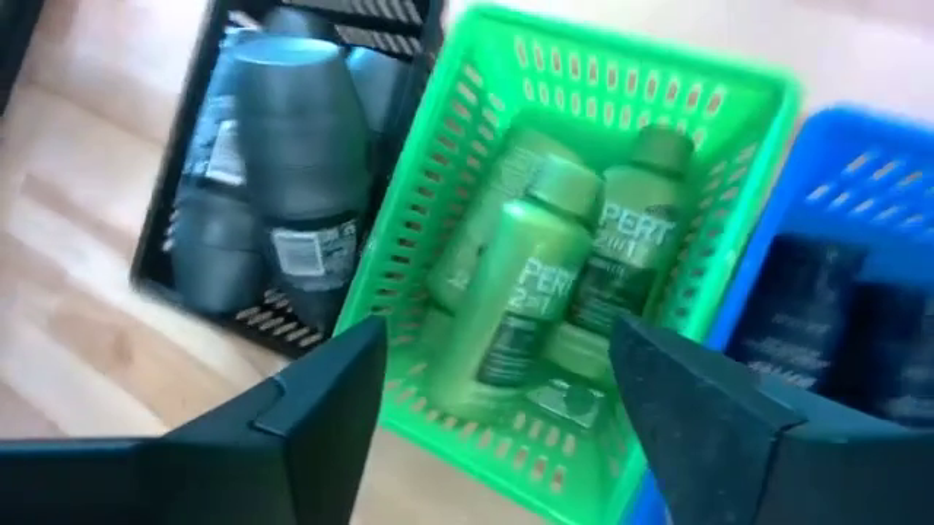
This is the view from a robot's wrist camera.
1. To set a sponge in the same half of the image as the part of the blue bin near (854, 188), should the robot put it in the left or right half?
right
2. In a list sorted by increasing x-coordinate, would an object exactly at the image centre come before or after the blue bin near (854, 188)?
before
